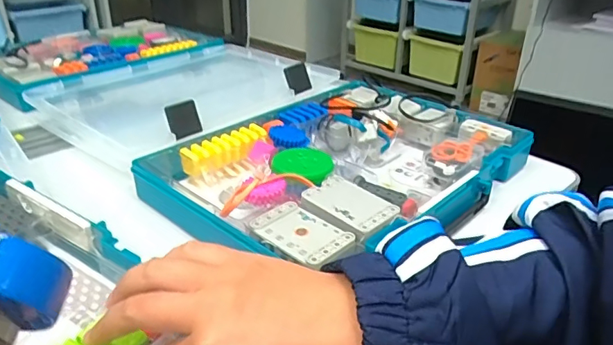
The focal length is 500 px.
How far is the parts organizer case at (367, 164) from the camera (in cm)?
54.1
